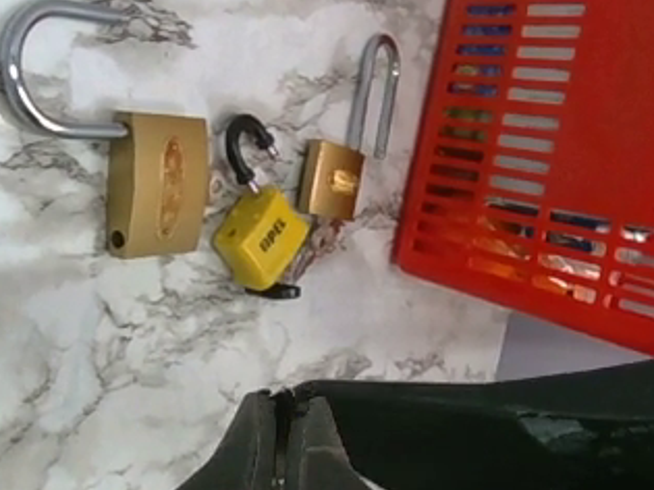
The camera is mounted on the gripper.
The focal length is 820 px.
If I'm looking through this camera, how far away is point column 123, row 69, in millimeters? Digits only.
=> 372
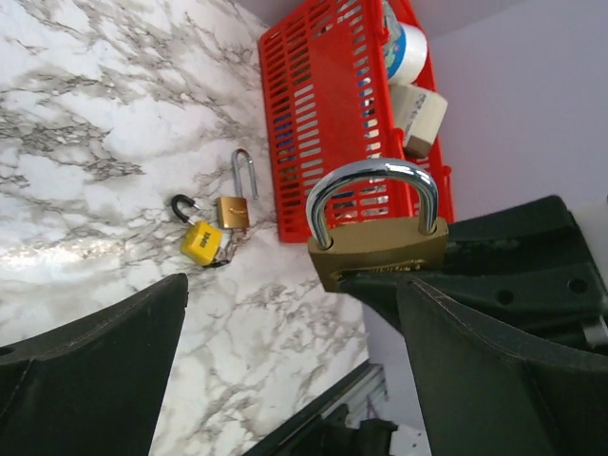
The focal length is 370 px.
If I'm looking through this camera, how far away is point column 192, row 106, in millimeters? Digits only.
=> 515
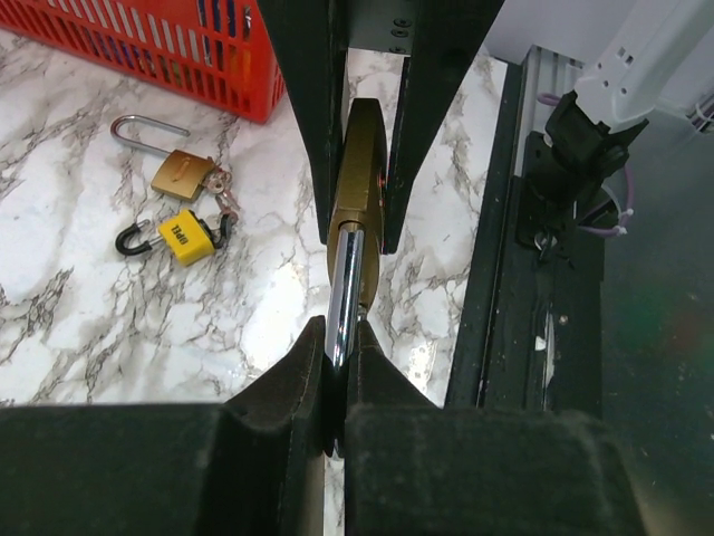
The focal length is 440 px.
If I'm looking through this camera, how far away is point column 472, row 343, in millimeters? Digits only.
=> 462
